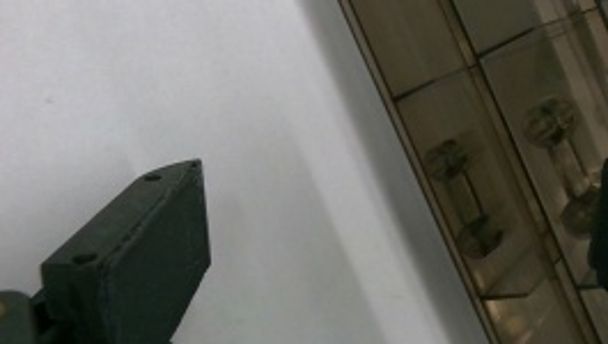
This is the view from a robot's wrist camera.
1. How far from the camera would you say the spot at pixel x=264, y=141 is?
134 mm
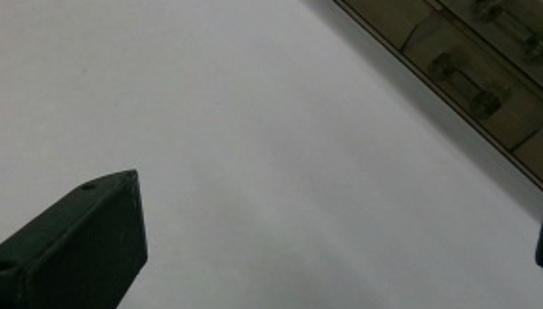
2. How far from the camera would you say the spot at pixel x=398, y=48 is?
203 mm
